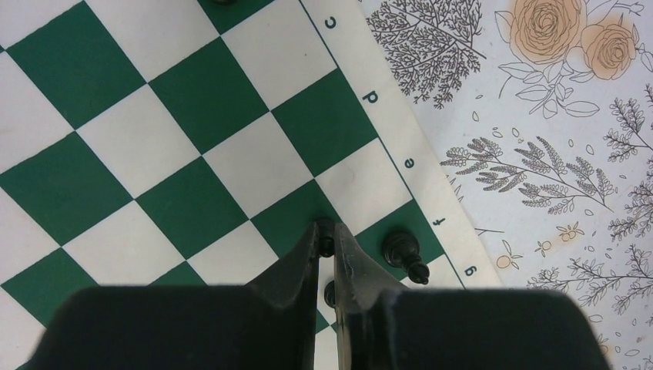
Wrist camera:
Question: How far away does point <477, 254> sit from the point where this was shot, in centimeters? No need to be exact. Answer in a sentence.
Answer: The distance between the lens and point <477, 254> is 18 centimeters.

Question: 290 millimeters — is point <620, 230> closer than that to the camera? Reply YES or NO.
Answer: YES

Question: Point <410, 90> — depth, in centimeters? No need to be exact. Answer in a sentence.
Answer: Point <410, 90> has a depth from the camera of 16 centimeters.

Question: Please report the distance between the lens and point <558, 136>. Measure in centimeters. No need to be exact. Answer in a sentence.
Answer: The depth of point <558, 136> is 18 centimeters.

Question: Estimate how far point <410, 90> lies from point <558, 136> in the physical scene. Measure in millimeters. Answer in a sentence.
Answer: Going straight from point <558, 136> to point <410, 90> covers 88 millimeters.

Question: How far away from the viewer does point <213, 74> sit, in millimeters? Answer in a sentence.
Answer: From the viewpoint of this photo, point <213, 74> is 143 millimeters away.

